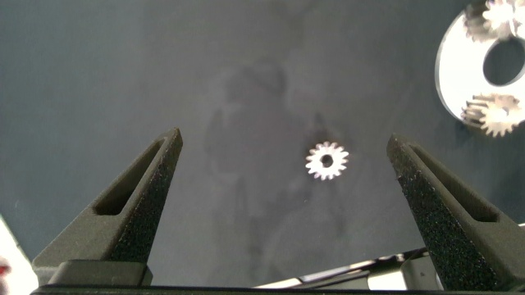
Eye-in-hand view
Check whether the width of the silver starburst-toothed larger gear located at (326, 160) is under 0.06 m.

yes

